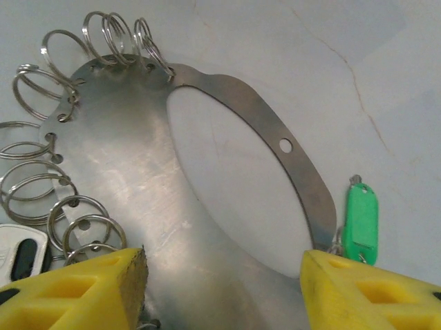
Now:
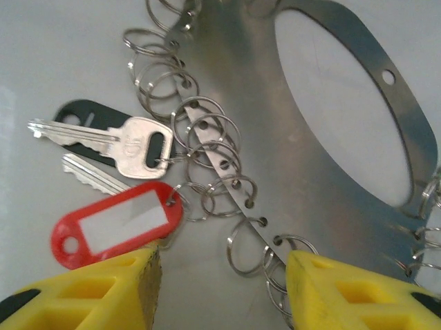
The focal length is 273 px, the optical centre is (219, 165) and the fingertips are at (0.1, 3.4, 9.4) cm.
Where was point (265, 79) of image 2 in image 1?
[156, 161]
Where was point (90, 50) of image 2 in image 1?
out of view
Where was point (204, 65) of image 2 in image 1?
[85, 156]
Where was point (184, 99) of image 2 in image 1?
[61, 198]
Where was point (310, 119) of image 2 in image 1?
[206, 200]
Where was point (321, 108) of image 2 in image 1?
[218, 185]
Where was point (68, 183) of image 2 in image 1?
out of view
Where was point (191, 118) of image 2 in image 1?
[70, 219]
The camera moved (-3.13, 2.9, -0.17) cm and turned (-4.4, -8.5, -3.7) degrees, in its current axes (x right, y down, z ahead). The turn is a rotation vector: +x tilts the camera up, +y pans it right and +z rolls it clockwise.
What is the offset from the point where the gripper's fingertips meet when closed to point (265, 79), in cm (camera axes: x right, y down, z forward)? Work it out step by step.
Match in image 1: (156, 161)
Lens distortion: small
Without the rotation = (156, 161) rotated by (4.4, 8.5, 3.7) degrees = (198, 138)
Shift in x = 198 - 265 = -67 px
Pixels from centre = 198 - 219 = -21 px
Depth = (focal length * move right - pixels from centre * move ahead) / shift = (273 * (-3.13) - (-21) * (-0.17)) / (-67) = (-854.49 - 3.57) / (-67) = -858.06 / (-67) = 12.8 cm
Right of the camera = (x - centre x) * depth / focal length = (265 - 219) * 12.8 / 273 = 2.2 cm
Down from the camera = (y - centre y) * depth / focal length = (79 - 165) * 12.8 / 273 = -4.0 cm
Offset = (right, down, depth) - fingertips = (2.2, -4.0, 12.8) - (0.1, 3.4, 9.4) = (2.1, -7.4, 3.4) cm
Between the fingers? no
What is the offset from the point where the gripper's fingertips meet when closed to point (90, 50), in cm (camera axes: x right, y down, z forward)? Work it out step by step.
Match in image 1: out of view, so can't triangulate
Depth ≈ 11.4 cm
Right of the camera = (x - centre x) * depth / focal length = (90 - 219) * 11.4 / 273 = -5.4 cm
Down from the camera = (y - centre y) * depth / focal length = (50 - 165) * 11.4 / 273 = -4.8 cm
Offset = (right, down, depth) - fingertips = (-5.4, -4.8, 11.4) - (0.1, 3.4, 9.4) = (-5.5, -8.2, 2.0) cm
Between the fingers? no
